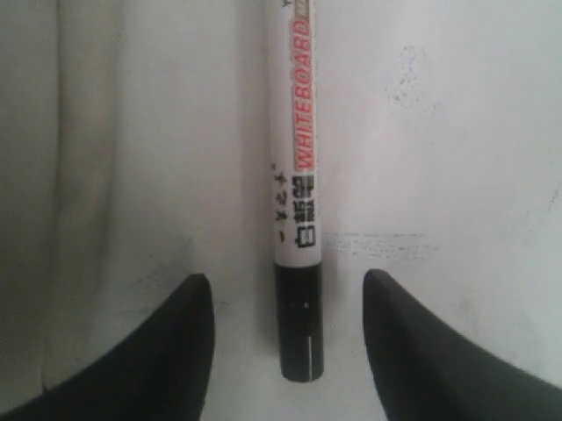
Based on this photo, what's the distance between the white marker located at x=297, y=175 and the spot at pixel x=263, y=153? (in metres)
approx. 0.014 meters
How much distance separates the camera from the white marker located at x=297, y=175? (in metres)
approx. 0.121 meters
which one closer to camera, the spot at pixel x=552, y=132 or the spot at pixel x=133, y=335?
the spot at pixel x=133, y=335
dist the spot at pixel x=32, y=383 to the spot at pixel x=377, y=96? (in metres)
approx. 0.133 meters
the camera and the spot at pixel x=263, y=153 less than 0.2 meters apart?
yes
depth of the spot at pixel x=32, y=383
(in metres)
approx. 0.128 meters
